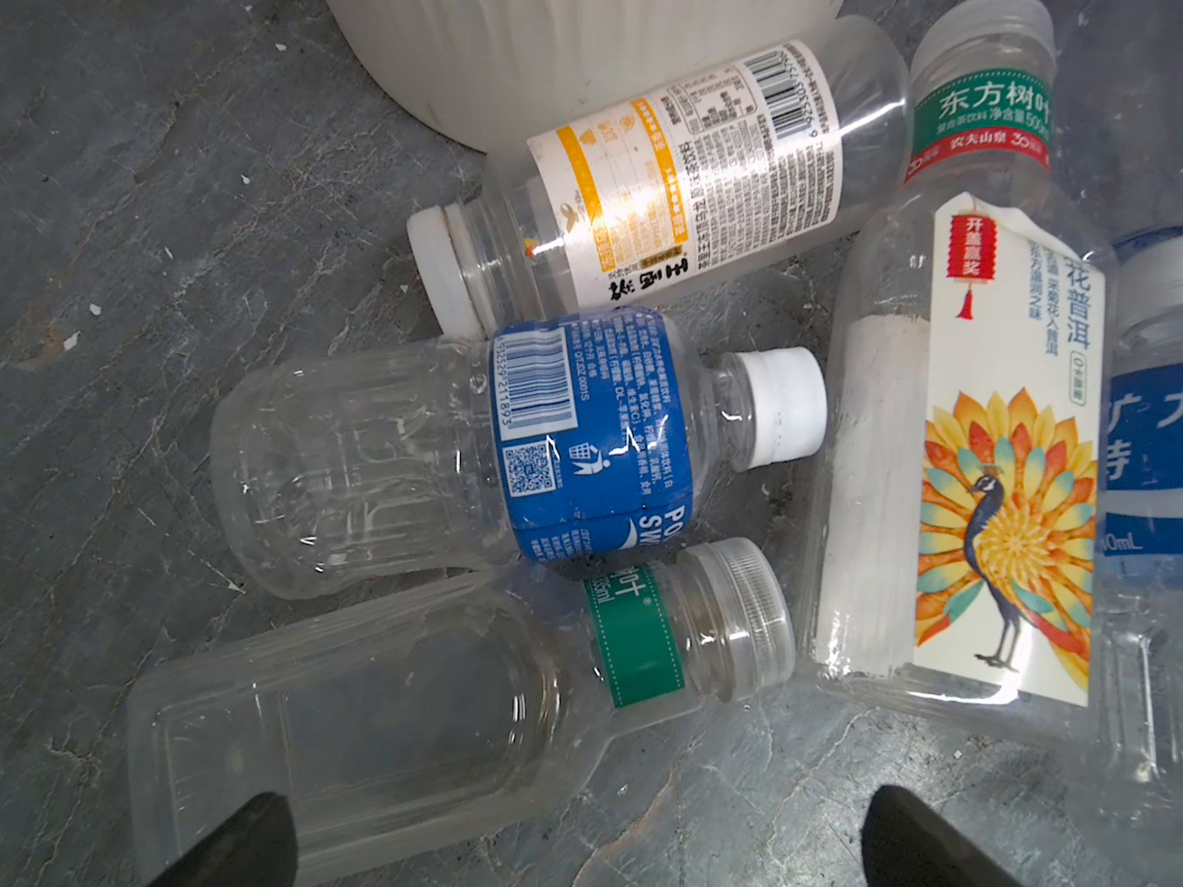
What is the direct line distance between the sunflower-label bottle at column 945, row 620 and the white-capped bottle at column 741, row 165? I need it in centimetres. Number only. 12.1
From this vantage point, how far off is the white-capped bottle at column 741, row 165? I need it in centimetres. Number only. 16.2
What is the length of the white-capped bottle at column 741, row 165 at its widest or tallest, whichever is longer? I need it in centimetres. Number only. 14.5
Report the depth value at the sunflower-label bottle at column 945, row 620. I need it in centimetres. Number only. 12.7
